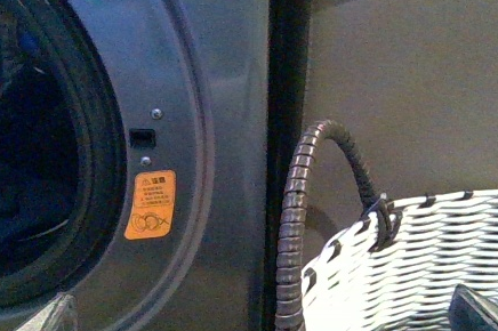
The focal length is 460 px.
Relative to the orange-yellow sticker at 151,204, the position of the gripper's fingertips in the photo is lower.
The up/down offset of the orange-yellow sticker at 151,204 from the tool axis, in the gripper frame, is 4.4 inches down.
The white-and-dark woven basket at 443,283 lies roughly 13.3 inches from the fingertips.
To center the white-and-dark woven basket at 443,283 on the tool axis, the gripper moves 7.2 inches to the right and 7.2 inches down.
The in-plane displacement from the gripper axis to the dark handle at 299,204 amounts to 1.2 inches to the right and 1.4 inches down.
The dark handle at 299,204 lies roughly 4.4 inches from the fingertips.
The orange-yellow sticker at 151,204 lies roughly 10.3 inches from the fingertips.
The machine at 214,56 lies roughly 8.9 inches from the fingertips.
